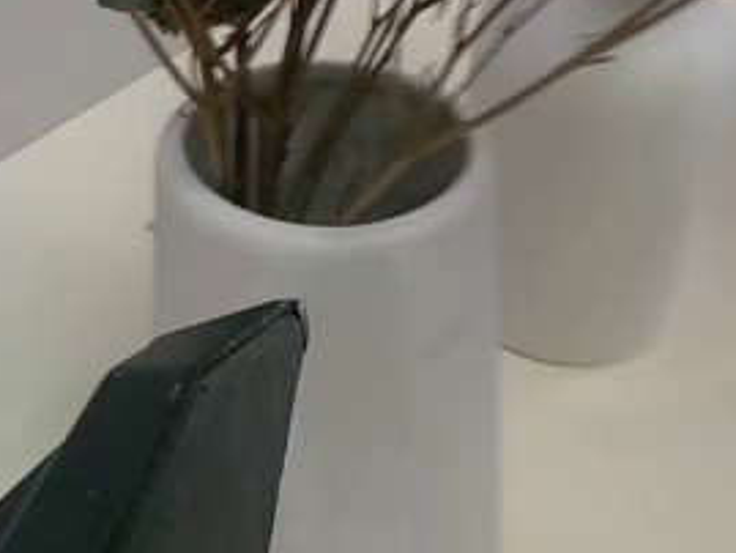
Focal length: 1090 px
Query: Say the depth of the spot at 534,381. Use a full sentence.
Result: The range from the camera to the spot at 534,381 is 0.329 m.
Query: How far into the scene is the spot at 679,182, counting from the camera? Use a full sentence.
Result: The spot at 679,182 has a depth from the camera of 0.295 m.
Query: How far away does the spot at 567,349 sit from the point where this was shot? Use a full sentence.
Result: From the look of it, the spot at 567,349 is 0.327 m from the camera.
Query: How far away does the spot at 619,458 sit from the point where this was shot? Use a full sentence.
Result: The spot at 619,458 is at a depth of 0.307 m.
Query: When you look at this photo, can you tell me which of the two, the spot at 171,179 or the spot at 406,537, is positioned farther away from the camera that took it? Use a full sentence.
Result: When the spot at 171,179 and the spot at 406,537 are compared by camera distance, the farther is the spot at 406,537.
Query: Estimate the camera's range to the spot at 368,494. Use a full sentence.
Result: The camera sees the spot at 368,494 at a depth of 0.196 m.
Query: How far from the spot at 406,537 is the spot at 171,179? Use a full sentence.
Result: The real-world distance between the spot at 171,179 and the spot at 406,537 is approximately 0.082 m.
